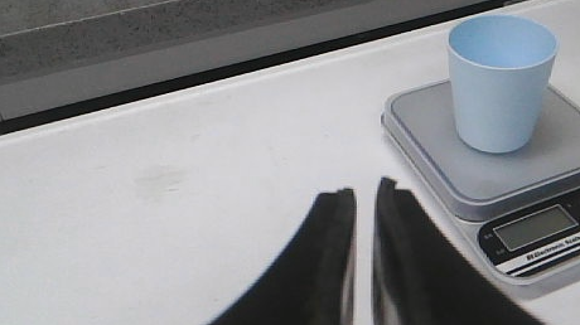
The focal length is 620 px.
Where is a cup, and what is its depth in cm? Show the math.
Position in the image: (502, 56)
Edge pixels: (502, 14), (502, 151)
Size in the image = 151 - 14 = 137 px
Real size ≈ 10.1 cm
Distance from the camera = focal length × real size / size in the image = 620 × 10.1 / 137 = 45.7 cm
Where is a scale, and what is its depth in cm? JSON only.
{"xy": [539, 209], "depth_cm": 42.9}
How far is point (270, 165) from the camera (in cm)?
51.6
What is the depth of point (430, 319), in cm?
7.2
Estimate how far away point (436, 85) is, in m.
0.536
